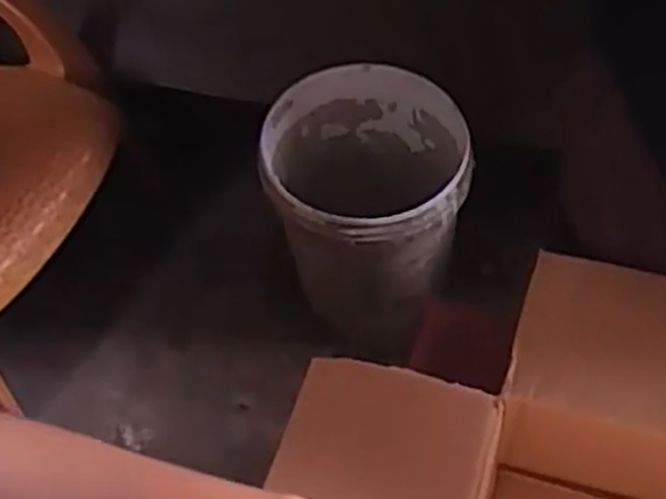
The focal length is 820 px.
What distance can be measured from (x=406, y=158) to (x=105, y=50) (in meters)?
0.663

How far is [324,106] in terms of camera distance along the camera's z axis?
52.49 inches

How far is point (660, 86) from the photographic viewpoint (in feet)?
3.819

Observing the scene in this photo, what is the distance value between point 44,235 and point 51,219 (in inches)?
1.14

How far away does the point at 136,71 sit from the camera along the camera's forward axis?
5.418ft

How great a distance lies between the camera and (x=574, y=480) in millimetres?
572

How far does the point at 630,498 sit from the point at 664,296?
155mm

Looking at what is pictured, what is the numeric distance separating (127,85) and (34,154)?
0.767 ft

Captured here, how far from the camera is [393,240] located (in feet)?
3.749

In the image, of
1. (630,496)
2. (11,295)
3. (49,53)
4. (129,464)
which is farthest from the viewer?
(49,53)

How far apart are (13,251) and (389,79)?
588 mm

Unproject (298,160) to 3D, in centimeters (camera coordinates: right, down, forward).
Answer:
(-5.0, -14.0, 136.6)

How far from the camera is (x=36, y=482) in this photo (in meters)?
0.373

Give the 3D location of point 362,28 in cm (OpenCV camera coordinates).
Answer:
(5.1, -34.2, 132.4)

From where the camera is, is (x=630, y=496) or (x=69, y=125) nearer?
(x=630, y=496)

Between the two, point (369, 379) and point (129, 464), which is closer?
point (129, 464)

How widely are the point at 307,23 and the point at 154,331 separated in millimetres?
546

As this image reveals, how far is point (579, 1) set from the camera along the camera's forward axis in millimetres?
1110

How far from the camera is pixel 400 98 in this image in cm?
130.1

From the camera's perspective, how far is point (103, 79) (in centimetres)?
137.3

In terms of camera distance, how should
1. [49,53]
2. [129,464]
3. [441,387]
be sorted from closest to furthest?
[129,464], [441,387], [49,53]

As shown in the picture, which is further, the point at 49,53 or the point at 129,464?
the point at 49,53

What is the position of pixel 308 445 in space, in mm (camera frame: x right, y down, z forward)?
(-14, 117, 489)
